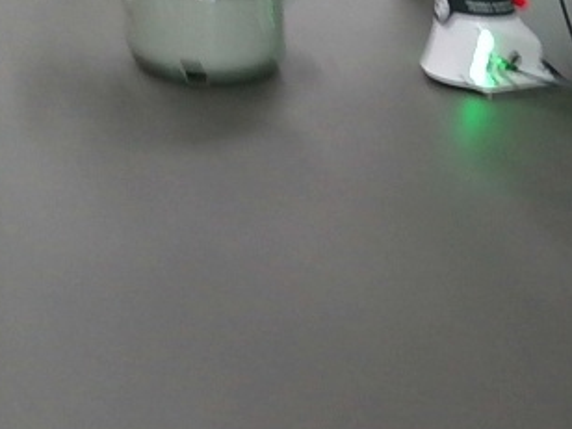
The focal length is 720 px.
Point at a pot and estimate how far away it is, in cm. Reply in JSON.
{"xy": [205, 6], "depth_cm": 101.5}
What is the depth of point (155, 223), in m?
0.754
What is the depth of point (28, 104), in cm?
97.6
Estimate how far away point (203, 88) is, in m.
1.084
